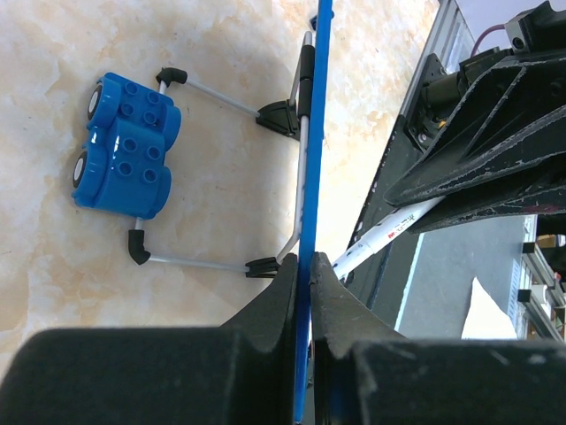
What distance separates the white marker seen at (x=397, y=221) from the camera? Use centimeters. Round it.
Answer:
Roughly 17cm from the viewpoint.
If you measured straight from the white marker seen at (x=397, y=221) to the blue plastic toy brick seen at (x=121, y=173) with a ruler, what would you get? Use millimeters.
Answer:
They're about 170mm apart.
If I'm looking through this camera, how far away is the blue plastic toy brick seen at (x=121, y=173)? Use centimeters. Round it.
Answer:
About 23cm.
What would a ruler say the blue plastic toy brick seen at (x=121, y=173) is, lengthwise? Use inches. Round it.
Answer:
It's about 4in long.
